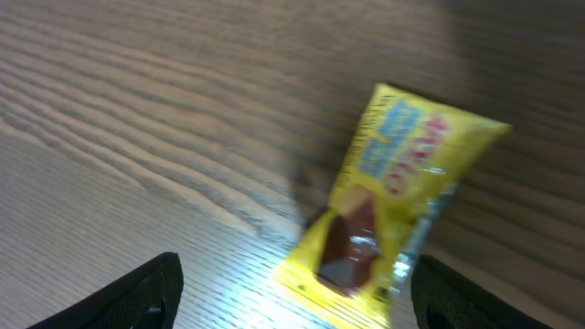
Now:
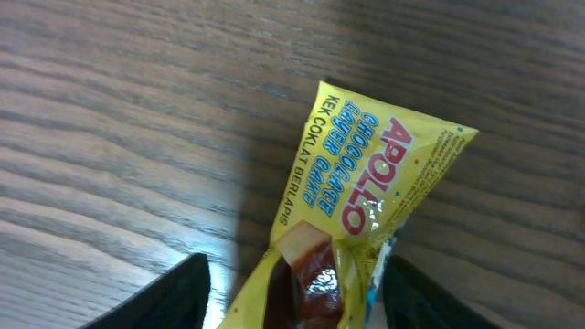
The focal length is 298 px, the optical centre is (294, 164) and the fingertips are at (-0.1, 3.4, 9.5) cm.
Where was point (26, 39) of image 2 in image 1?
[177, 50]
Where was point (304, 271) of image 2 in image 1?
[352, 220]
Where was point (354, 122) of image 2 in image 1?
[402, 114]
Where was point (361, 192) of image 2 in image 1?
[402, 164]
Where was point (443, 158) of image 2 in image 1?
[472, 144]
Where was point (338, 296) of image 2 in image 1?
[376, 242]
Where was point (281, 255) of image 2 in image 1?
[336, 209]
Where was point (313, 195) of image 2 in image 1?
[365, 165]
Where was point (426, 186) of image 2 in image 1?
[456, 166]
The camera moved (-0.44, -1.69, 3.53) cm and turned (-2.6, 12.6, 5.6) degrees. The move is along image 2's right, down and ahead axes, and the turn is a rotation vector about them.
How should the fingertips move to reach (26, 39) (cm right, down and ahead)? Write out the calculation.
Match in image 1: (177, 50)
Lens distortion: small
Without the rotation = (177, 50) rotated by (2.6, -12.6, -5.6) degrees = (76, 36)
Disparity in x = 76 - 26 = 50 px
Pixels from centre = 76 - 294 = -218 px
Depth = (focal length * move right - pixels from centre * move ahead) / disparity = (298 * (-0.44) - (-218) * 3.53) / 50 = (-131.12 - (-769.54)) / 50 = 638.42 / 50 = 12.8 cm
Right of the camera ≈ -11.7 cm
Down from the camera ≈ -5.4 cm
From the fingertips = (right, down, depth) - fingertips = (-11.7, -5.4, 12.8) - (-0.1, 3.4, 9.5) = (-11.6, -8.8, 3.3) cm
Between the fingers? no
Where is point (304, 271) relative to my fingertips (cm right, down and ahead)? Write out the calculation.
Match in image 1: (352, 220)
Lens distortion: small
Without the rotation = (352, 220) rotated by (2.6, -12.6, -5.6) degrees = (290, 203)
Disparity in y = 203 - 271 = -68 px
Pixels from centre = 203 - 164 = 39 px
Depth = (focal length * move down - pixels from centre * move ahead) / disparity = (298 * (-1.69) - 39 * 3.53) / (-68) = (-503.62 - 137.67) / (-68) = -641.29 / (-68) = 9.4 cm
Right of the camera = (x - centre x) * depth / focal length = (304 - 294) * 9.4 / 298 = 0.3 cm
Down from the camera = (y - centre y) * depth / focal length = (271 - 164) * 9.4 / 298 = 3.4 cm
From the fingertips = (right, down, depth) - fingertips = (0.3, 3.4, 9.4) - (-0.1, 3.4, 9.5) = (0.4, 0.0, -0.1) cm
Between the fingers? yes
